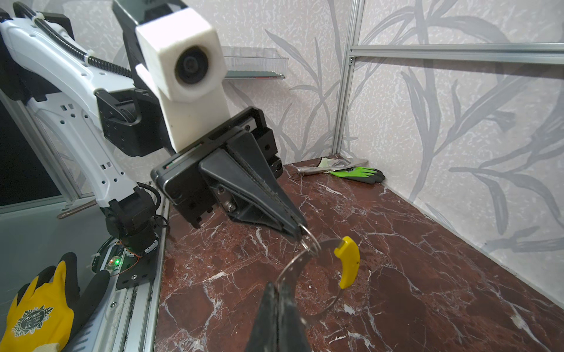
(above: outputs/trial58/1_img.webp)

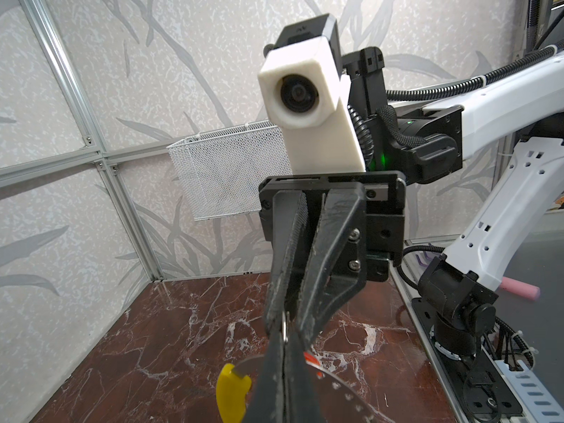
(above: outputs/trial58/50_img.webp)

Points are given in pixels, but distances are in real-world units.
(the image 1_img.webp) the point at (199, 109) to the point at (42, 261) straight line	0.625 m
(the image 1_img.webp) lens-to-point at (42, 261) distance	0.458 m
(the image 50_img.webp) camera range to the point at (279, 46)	0.116 m
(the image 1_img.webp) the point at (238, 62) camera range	0.604 m
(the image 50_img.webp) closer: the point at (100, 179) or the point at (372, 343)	The point at (372, 343)
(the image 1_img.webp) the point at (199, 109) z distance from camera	0.137 m
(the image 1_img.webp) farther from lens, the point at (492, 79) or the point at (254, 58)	The point at (254, 58)
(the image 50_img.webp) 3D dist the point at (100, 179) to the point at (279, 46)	0.746 m
